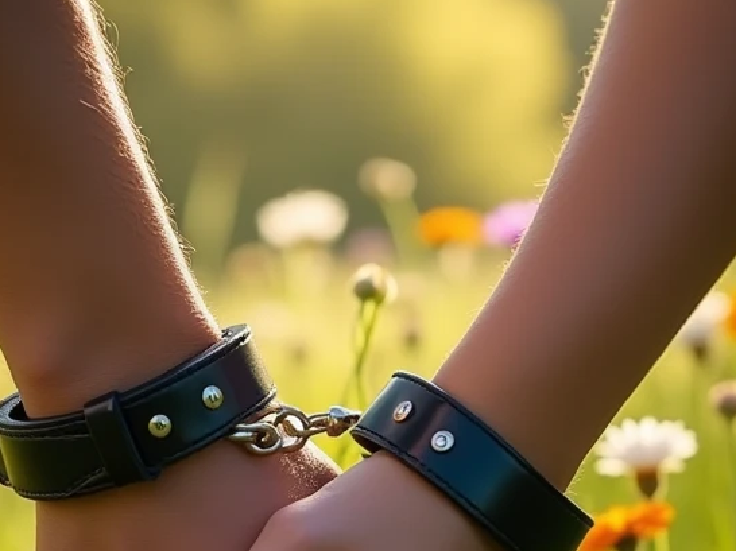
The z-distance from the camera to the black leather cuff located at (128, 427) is 56.9cm.
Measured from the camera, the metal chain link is 60.9cm away.
